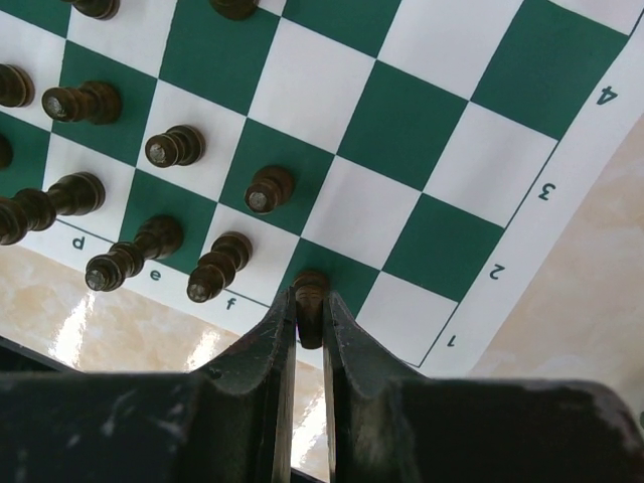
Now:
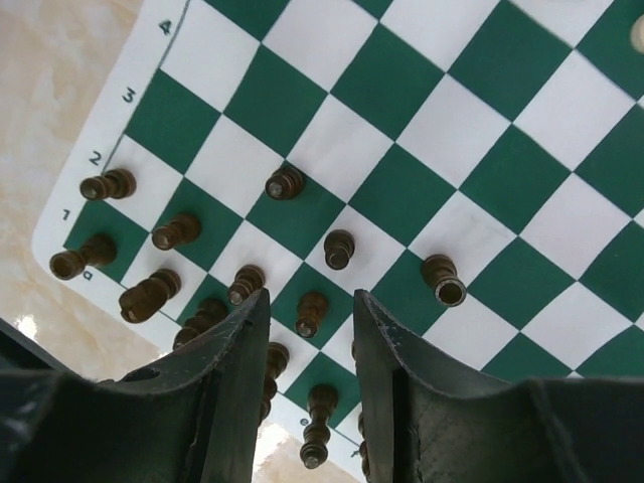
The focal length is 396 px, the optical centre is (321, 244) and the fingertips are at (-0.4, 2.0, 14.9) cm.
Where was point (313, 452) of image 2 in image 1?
[102, 266]
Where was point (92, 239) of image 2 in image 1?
out of view
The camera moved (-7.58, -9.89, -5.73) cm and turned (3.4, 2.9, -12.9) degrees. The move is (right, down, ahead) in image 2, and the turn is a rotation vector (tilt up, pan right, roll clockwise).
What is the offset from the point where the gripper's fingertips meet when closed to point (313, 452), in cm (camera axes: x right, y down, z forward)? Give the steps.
In image 1: (102, 266)
Lens distortion: small
With the camera's turn undone = (102, 266) rotated by (-3.4, -2.9, 12.9) degrees = (73, 237)
Parallax in x = 73 - 313 = -240 px
Pixels from centre = 73 - 321 = -248 px
Depth = (focal length · move right - pixels from centre · move ahead) / parallax = (396 · (-7.58) - (-248) · (-5.73)) / (-240) = (-3001.68 - 1421.04) / (-240) = -4422.72 / (-240) = 18.4 cm
Right of the camera = (x - centre x) · depth / focal length = (313 - 321) · 18.4 / 396 = -0.4 cm
Down from the camera = (y - centre y) · depth / focal length = (452 - 244) · 18.4 / 396 = 9.7 cm
Offset = (right, down, depth) - fingertips = (-0.4, 9.7, 18.4) - (-0.4, 2.0, 14.9) = (0.0, 7.7, 3.5) cm
Between the fingers? no
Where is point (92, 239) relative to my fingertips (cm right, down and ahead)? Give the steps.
In image 1: out of view, so can't triangulate
Depth ≈ 20.7 cm
Right of the camera ≈ -12.2 cm
Down from the camera ≈ -0.3 cm
Offset = (right, down, depth) - fingertips = (-12.2, -0.3, 20.7) - (-0.4, 2.0, 14.9) = (-11.8, -2.3, 5.8) cm
Between the fingers? no
